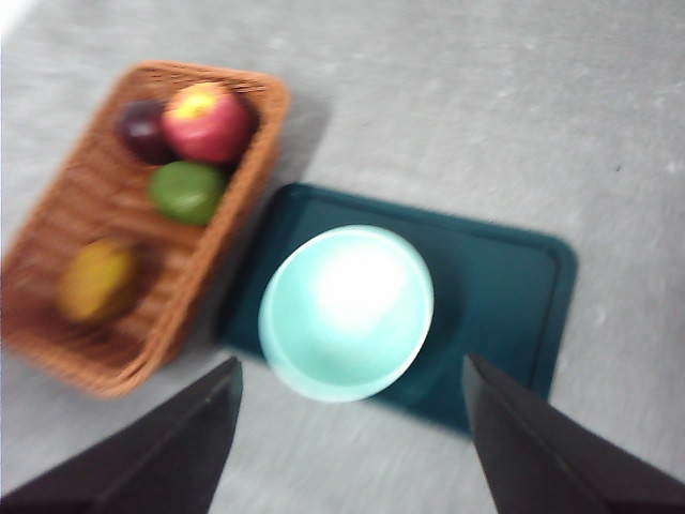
As seen from the camera, a string stretched from the gripper to the red apple seen at (x=209, y=120) would run in which direction, left or right? left
Suppose the red apple seen at (x=209, y=120) is slid to the left in the camera's view while the gripper stays still. Relative to the gripper, is the red apple seen at (x=209, y=120) moving away from it or toward it? away from it
